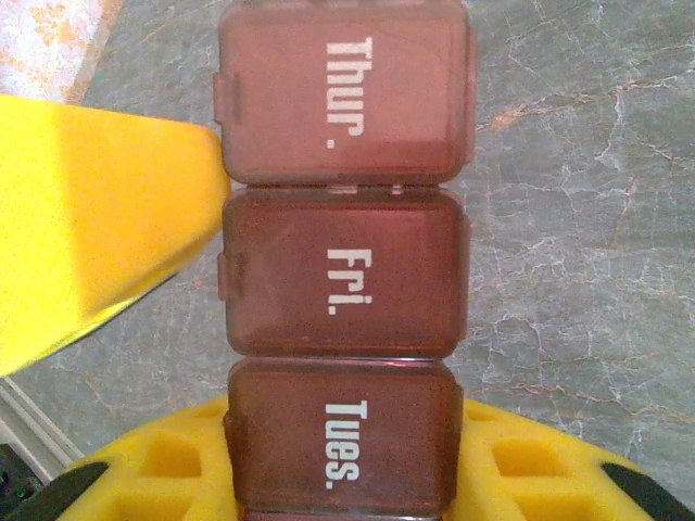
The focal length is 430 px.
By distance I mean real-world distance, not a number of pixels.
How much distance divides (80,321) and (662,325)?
9.30 inches

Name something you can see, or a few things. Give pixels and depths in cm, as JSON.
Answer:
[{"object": "brown pill box", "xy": [342, 271], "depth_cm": 6.8}]

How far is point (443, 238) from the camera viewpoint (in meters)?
0.066

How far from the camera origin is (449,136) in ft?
0.210

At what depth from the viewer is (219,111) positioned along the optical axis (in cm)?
6.7

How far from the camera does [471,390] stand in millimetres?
237

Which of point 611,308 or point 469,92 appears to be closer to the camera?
point 469,92

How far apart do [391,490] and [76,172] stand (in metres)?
0.072

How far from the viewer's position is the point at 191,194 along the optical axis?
0.072 m

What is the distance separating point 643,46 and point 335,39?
0.832 feet

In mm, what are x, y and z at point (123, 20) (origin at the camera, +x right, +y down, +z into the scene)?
(-297, -308, 546)

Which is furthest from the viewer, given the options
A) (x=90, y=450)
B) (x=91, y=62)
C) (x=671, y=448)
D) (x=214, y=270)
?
(x=91, y=62)

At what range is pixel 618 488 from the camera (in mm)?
57

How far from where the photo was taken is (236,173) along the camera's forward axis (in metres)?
0.068

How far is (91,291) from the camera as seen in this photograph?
0.068 m

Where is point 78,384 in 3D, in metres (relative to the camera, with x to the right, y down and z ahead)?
(-0.267, 0.125, 0.411)

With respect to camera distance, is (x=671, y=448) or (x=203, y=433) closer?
(x=203, y=433)

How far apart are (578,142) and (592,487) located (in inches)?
8.99
